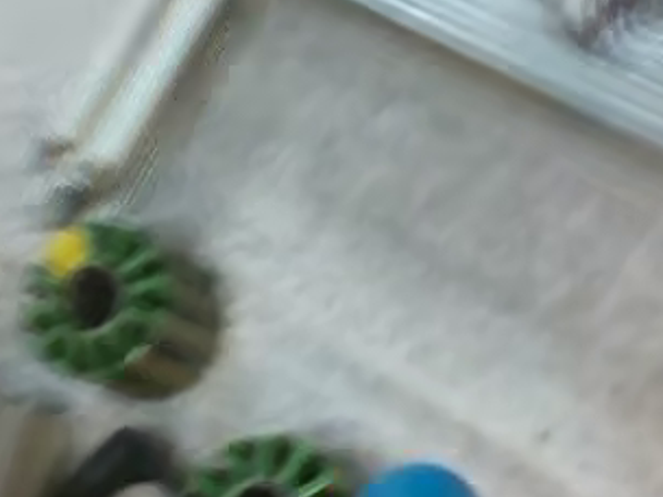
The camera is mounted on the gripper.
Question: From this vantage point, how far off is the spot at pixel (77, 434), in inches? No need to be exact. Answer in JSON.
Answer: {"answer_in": 14}

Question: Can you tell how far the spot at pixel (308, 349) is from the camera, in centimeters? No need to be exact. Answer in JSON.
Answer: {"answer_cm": 34}

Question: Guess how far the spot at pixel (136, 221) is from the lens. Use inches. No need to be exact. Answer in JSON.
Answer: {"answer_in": 14}

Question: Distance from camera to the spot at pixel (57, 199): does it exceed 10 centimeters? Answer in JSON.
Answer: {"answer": true}

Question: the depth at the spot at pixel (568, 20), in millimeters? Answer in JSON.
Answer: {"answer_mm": 287}

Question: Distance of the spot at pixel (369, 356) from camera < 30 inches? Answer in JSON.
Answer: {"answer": true}

